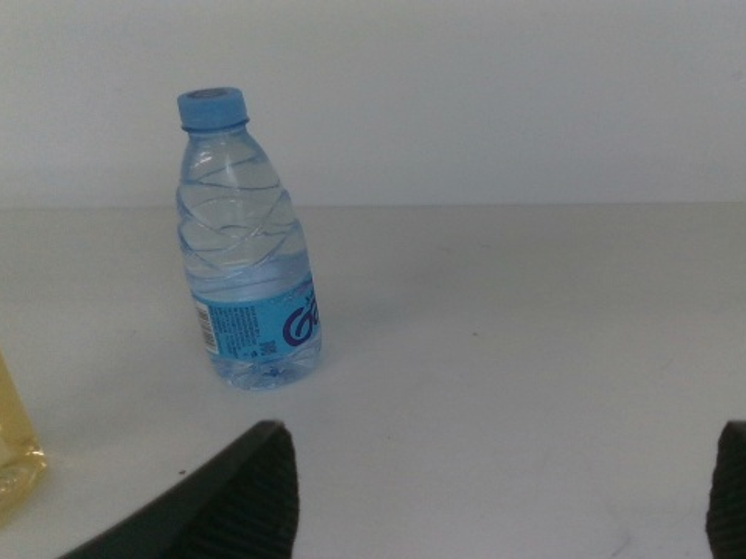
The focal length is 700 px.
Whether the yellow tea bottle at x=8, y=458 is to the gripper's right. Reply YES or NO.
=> NO.
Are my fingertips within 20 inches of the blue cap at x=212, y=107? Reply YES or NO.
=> YES.
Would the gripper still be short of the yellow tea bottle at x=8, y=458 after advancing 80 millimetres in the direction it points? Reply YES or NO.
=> YES.
